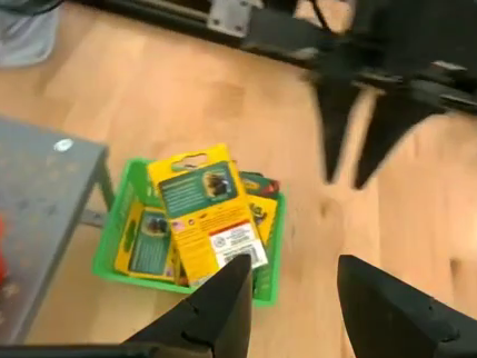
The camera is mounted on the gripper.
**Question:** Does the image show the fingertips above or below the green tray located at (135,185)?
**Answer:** below

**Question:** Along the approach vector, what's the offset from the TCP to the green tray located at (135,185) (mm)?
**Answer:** about 226 mm

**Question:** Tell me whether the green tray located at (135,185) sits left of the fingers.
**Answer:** yes

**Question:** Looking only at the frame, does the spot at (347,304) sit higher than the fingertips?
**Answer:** no

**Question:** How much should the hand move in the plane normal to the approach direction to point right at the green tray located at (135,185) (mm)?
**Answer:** 131 mm left; 43 mm down

